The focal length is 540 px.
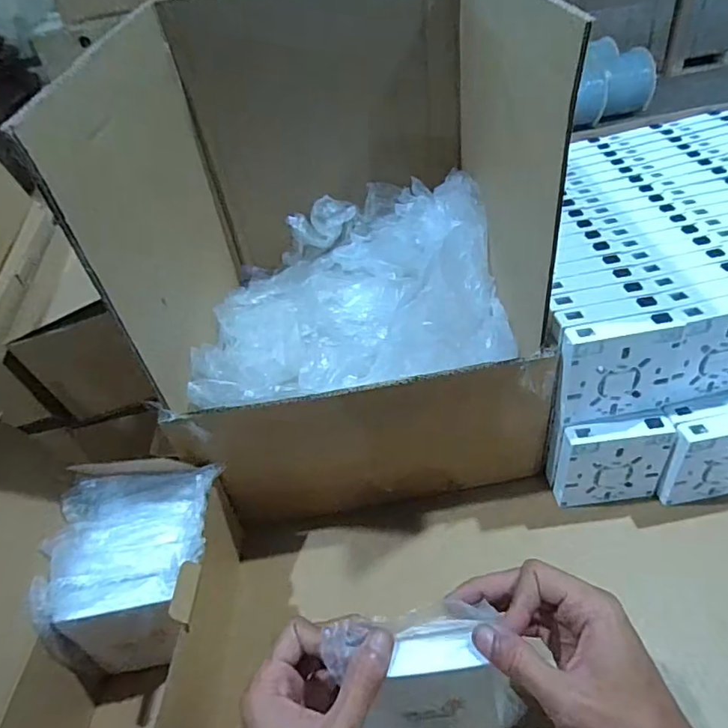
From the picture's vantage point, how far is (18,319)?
46.7cm

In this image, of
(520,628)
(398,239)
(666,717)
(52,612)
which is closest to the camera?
(666,717)

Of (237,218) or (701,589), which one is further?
(237,218)

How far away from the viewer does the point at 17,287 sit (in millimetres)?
485

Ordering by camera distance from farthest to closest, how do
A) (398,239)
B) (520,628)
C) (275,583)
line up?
(398,239), (275,583), (520,628)

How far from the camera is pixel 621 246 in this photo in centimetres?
47.3

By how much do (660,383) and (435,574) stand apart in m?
0.238

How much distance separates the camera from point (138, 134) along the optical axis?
15.88 inches

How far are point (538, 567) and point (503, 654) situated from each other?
5.4cm

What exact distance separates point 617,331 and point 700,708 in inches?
10.44

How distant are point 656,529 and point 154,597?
397 mm

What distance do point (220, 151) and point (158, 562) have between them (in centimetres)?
40.4

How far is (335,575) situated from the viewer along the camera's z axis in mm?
458

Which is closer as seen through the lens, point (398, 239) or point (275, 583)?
point (275, 583)

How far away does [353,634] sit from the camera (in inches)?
12.83

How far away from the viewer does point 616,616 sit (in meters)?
0.295

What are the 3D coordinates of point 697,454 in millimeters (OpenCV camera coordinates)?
(269, 73, 423)

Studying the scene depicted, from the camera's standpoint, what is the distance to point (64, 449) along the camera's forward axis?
1.646ft

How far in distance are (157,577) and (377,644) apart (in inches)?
6.18

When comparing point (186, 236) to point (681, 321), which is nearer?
point (681, 321)

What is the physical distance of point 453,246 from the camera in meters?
0.528

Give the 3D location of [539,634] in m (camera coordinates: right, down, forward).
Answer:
(0.119, 0.182, 0.360)

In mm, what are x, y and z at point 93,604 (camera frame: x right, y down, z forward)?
(-176, 157, 364)
